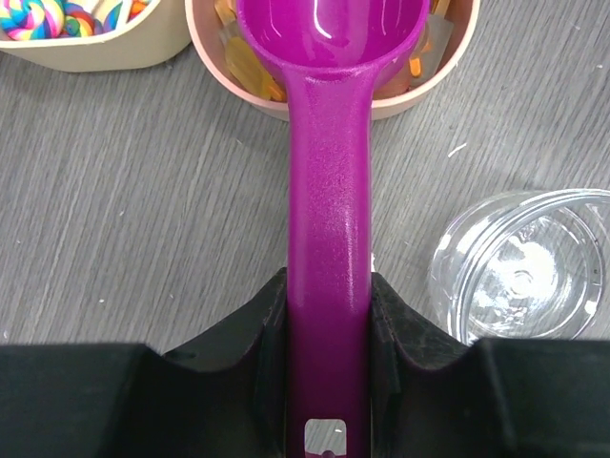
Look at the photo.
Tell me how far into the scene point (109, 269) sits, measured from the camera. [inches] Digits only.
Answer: 8.1
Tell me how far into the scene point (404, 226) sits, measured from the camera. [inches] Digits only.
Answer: 7.3
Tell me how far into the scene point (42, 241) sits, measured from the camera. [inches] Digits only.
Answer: 8.2
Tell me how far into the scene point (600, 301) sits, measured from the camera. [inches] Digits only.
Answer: 7.0
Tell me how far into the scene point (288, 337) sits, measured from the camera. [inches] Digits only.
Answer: 4.2
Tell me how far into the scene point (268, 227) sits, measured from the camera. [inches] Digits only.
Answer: 7.6
